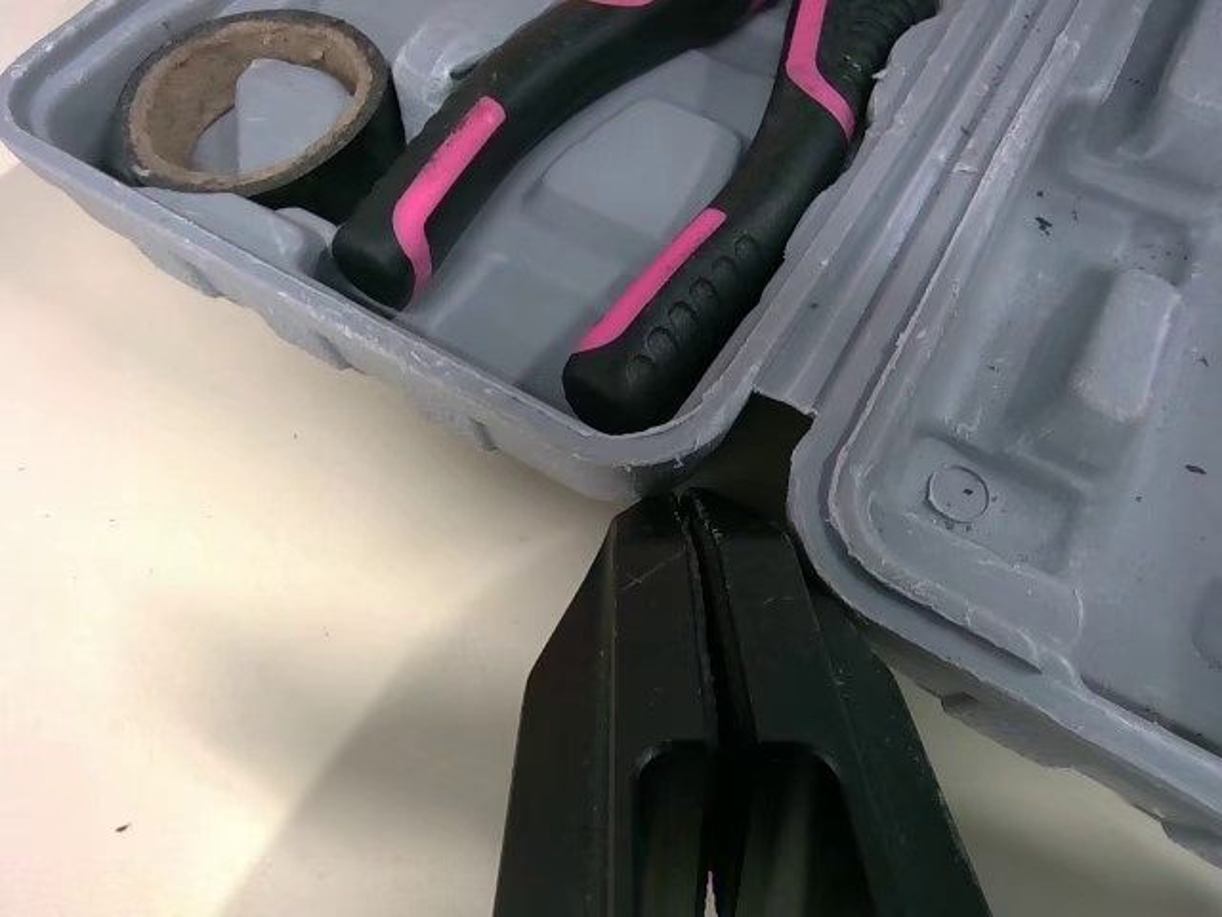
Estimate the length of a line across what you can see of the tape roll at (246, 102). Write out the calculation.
Real size ≈ 4.2 cm
Edge pixels: (129, 80), (401, 132)
Size in pixels = √((401 − 129)² + (132 − 80)²) = 277 px
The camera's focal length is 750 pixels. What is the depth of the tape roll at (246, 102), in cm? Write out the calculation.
Depth = focal length × real size / size in pixels = 750 × 4.2 / 277 = 11.4 cm
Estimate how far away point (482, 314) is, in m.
0.107
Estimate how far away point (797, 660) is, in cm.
6.1
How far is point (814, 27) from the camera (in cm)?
11.0
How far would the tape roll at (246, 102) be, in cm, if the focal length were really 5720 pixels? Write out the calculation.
Depth = focal length × real size / size in pixels = 5720 × 4.2 / 277 = 86.7 cm
